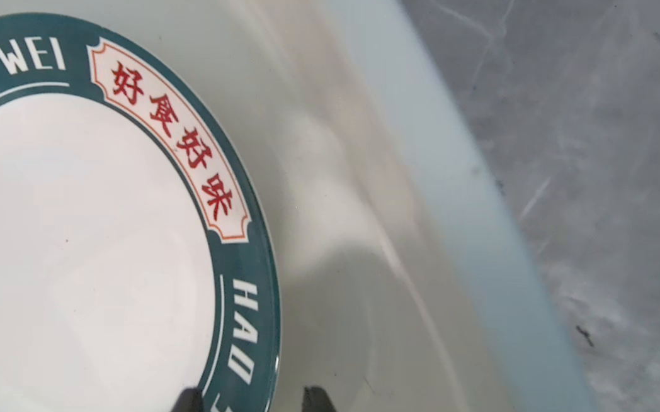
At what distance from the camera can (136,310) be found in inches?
5.81

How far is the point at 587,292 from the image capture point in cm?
14.7

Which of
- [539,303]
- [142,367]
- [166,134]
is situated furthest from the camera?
[142,367]

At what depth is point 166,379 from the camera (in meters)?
0.150

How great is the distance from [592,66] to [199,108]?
115 millimetres

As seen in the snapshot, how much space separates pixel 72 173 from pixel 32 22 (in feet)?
0.164

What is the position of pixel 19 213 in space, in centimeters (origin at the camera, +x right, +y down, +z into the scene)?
(-12.0, 0.3, 14.6)

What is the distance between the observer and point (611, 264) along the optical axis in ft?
0.477

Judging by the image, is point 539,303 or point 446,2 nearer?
point 539,303

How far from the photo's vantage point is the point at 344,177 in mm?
145

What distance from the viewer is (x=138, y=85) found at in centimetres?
12.6

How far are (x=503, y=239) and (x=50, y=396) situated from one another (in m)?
0.178

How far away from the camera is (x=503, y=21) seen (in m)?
0.137

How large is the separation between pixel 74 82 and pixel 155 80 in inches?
1.44

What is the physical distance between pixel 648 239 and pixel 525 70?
0.057 metres

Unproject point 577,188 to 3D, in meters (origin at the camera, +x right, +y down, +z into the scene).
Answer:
(0.071, -0.006, 0.143)

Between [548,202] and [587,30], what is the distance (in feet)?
0.158

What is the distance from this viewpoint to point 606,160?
0.141m

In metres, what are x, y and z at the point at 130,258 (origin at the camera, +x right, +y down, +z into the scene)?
(-0.072, 0.018, 0.144)

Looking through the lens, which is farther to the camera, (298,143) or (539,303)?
(298,143)

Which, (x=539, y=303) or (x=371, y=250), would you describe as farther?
(x=371, y=250)

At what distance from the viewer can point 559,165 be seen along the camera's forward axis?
5.60 inches

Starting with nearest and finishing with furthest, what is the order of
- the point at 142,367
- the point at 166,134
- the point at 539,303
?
the point at 539,303
the point at 166,134
the point at 142,367
